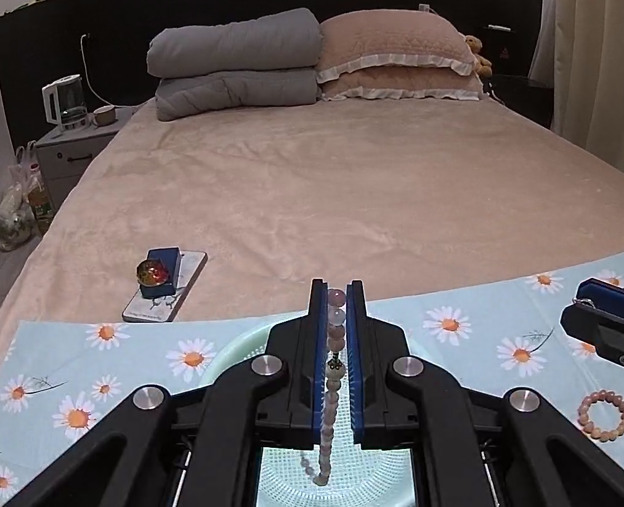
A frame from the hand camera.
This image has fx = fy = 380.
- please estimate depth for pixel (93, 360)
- 40.4 cm
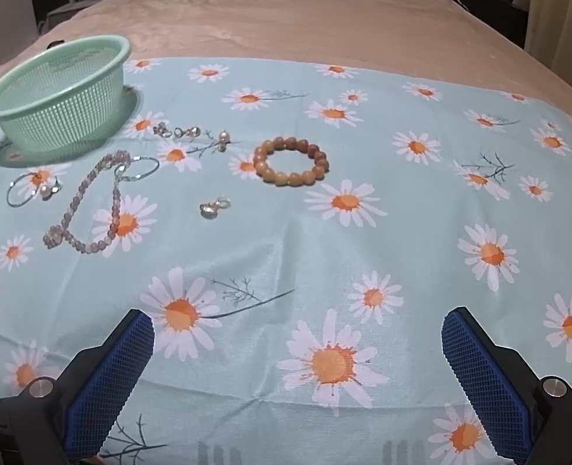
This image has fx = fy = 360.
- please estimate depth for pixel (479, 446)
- 17.2 cm
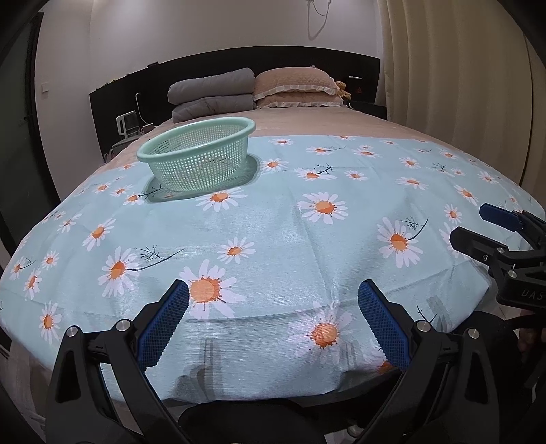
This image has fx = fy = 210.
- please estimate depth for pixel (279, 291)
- 16.6 cm
